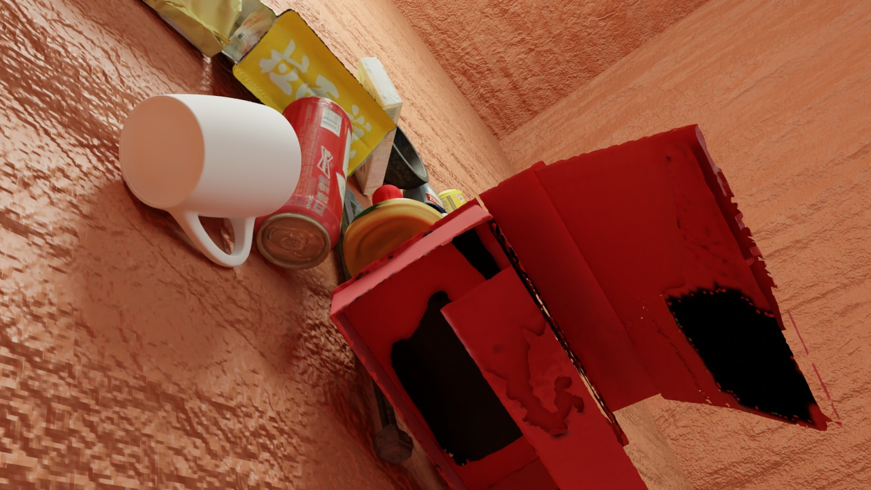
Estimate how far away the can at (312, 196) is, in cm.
52.5
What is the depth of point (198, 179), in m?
0.369
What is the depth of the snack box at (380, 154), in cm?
74.9
